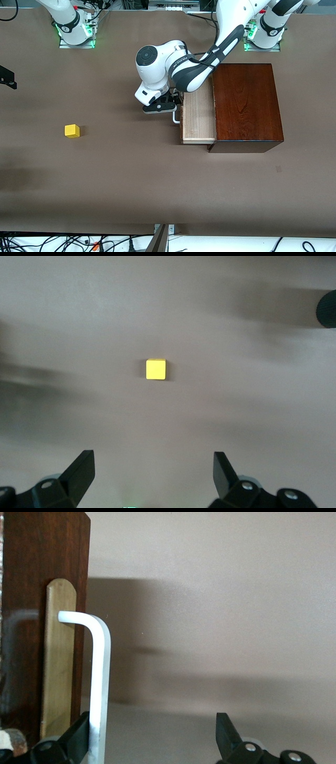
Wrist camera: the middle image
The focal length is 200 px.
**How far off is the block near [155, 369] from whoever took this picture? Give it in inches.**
20.8 in

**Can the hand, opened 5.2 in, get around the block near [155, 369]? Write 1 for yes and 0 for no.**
1

